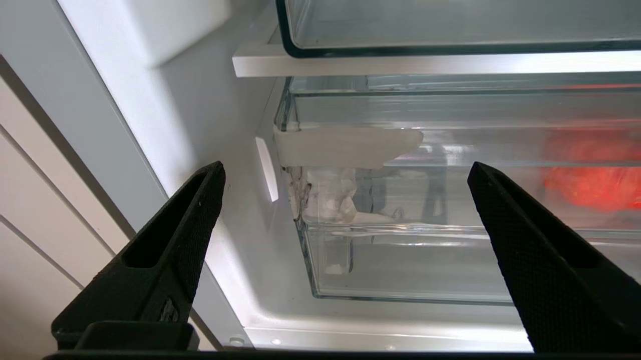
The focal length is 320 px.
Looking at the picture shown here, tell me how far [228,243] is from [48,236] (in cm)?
16.1

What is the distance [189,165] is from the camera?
0.152 meters

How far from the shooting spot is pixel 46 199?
0.657 feet

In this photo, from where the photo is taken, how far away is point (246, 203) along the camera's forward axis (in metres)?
0.172

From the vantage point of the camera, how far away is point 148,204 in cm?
16.8

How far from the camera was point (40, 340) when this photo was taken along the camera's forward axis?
38.1cm

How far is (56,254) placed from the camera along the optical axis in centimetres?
24.5

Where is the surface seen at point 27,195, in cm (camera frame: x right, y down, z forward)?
(-18.3, 0.9, 19.9)

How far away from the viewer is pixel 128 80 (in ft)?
0.403

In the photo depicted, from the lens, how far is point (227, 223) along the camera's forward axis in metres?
0.159

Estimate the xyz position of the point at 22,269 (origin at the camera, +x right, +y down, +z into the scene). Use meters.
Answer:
(-0.250, 0.074, 0.266)
